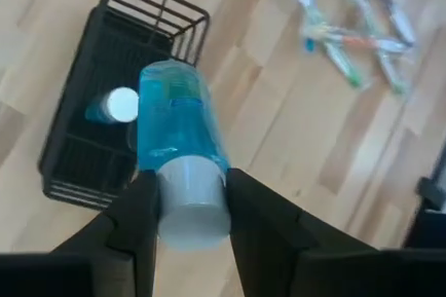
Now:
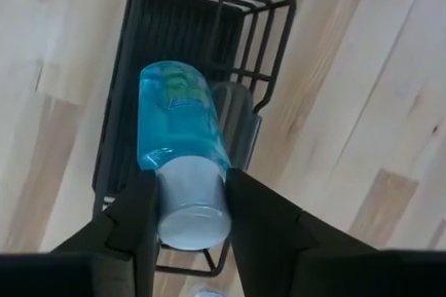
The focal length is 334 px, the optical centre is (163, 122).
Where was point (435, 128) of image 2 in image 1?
[298, 192]
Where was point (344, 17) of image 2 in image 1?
[241, 96]
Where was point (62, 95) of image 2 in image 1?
[13, 103]
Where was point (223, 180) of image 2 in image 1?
on the gripper
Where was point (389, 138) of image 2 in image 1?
hidden
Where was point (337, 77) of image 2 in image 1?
[233, 138]
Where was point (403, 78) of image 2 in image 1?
[278, 149]
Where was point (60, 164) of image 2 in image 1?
out of view
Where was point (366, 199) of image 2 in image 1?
hidden
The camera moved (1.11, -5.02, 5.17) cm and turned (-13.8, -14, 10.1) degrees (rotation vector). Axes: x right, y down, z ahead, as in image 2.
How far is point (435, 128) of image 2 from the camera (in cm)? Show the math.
Same point in image 1: (298, 192)
Lens distortion: small
Corrected for the turn = (298, 192) rotated by (13.8, 14, -10.1) degrees = (408, 79)
Disparity in y = 79 - 128 = -49 px
Pixels from centre = 79 - 122 = -43 px
Depth = (focal length * move down - pixels from centre * move ahead) / disparity = (334 * (-5.02) - (-43) * 5.17) / (-49) = (-1676.68 - (-222.31)) / (-49) = -1454.37 / (-49) = 29.7 cm
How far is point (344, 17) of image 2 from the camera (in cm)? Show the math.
Same point in image 1: (241, 96)
Lens distortion: small
Corrected for the turn = (241, 96) rotated by (13.8, 14, -10.1) degrees = (327, -19)
Disparity in y = -19 - 17 = -36 px
Pixels from centre = -19 - 122 = -141 px
Depth = (focal length * move down - pixels from centre * move ahead) / disparity = (334 * (-5.02) - (-141) * 5.17) / (-36) = (-1676.68 - (-728.97)) / (-36) = -947.71 / (-36) = 26.3 cm
